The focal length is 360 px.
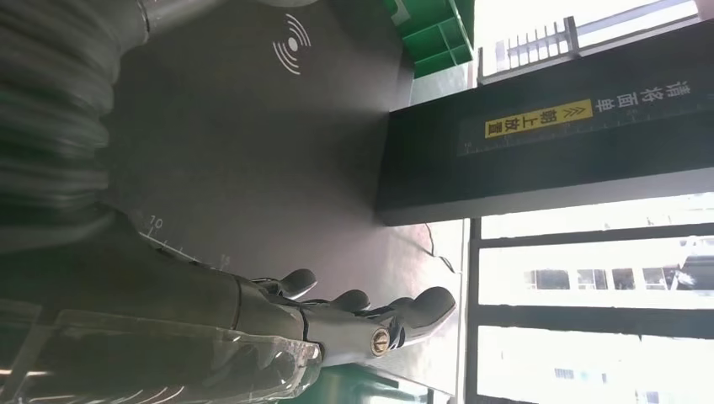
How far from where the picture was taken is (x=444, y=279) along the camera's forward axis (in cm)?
61.2

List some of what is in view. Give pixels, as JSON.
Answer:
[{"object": "plate", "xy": [253, 143]}, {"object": "green delivery box", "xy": [425, 38]}]

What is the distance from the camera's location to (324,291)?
0.325m
